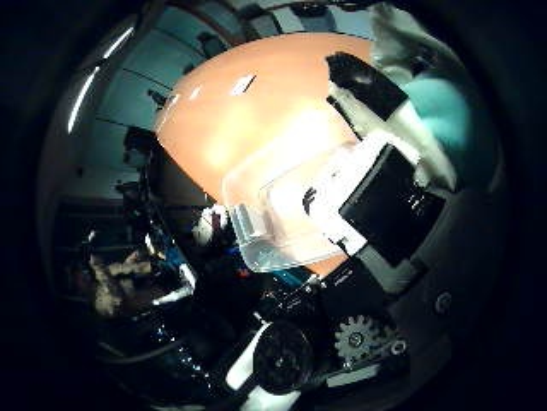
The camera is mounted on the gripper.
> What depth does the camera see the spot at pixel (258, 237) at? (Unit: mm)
~408 mm
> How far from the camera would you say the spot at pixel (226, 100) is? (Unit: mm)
~704 mm
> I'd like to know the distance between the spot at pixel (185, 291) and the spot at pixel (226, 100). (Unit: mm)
~1314 mm
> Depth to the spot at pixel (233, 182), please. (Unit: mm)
~396 mm
